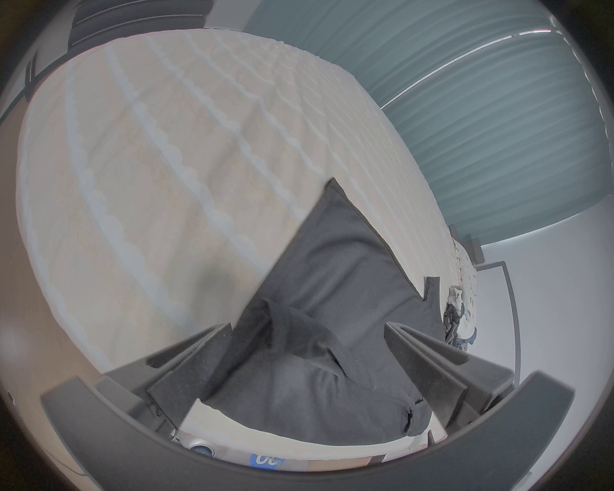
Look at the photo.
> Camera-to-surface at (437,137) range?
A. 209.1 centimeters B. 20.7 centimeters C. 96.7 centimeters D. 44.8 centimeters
C
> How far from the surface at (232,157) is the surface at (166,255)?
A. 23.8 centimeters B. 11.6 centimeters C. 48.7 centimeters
B
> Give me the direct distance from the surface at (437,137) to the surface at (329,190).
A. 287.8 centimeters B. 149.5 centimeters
B
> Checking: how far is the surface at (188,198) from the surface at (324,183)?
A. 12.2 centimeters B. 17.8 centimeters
B
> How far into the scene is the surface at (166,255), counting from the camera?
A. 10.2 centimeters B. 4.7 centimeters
A
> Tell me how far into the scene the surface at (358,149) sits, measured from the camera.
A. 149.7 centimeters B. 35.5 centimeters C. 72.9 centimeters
B
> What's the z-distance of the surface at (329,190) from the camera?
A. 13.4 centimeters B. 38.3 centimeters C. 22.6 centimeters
C
